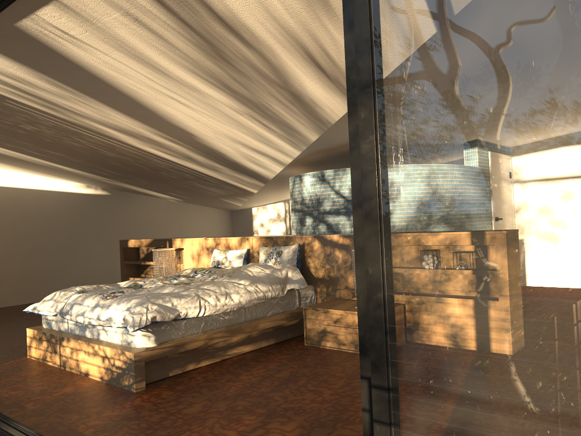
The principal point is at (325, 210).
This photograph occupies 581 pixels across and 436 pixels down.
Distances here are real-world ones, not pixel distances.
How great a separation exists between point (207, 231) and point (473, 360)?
1031cm

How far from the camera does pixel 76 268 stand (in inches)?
346

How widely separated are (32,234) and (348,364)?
6.67m

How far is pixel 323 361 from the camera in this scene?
4003 millimetres

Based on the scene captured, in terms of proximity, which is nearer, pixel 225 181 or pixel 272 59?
pixel 272 59

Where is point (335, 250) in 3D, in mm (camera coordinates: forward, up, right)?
(5006, -395, 100)

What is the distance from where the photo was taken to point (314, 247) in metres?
5.18

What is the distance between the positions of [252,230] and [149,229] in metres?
2.25

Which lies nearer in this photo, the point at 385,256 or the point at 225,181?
the point at 385,256

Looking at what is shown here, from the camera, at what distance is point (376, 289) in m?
1.29

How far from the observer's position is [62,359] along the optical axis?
413 cm

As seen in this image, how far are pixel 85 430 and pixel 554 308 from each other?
9.12 feet

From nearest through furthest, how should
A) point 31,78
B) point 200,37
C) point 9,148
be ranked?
point 200,37 → point 31,78 → point 9,148

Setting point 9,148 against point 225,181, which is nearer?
point 9,148

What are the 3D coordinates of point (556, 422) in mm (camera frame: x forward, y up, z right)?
(1030, -435, 473)

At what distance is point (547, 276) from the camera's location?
3.40 ft

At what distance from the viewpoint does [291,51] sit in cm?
340

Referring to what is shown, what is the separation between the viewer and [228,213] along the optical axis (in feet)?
37.8

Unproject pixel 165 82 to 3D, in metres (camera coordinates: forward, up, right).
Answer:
(4.05, 1.03, -1.29)

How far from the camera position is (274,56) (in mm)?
3484

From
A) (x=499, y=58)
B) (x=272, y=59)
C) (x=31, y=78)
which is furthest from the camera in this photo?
(x=31, y=78)

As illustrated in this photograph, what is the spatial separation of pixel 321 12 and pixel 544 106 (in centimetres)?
212

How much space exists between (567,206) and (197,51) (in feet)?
9.91
